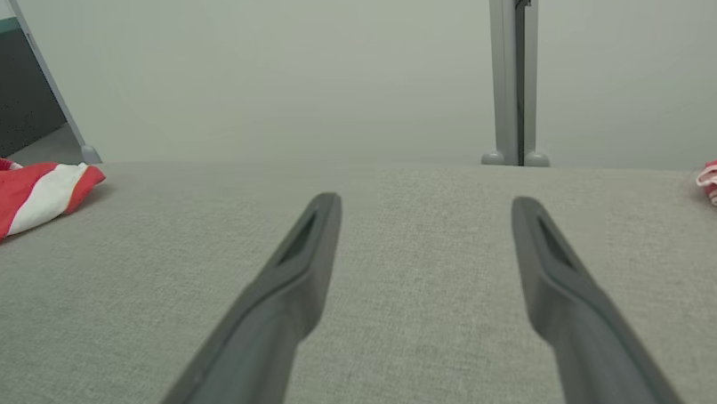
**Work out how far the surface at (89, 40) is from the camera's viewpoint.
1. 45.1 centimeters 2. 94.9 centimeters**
2.

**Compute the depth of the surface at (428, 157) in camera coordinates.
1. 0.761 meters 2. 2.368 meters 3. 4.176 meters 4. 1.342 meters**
1.

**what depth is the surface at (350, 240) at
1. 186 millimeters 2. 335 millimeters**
2.

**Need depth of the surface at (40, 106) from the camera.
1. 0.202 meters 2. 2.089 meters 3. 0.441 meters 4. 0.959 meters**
2.

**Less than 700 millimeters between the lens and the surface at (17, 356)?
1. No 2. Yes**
2.

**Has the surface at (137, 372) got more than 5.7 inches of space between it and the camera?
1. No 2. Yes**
2.

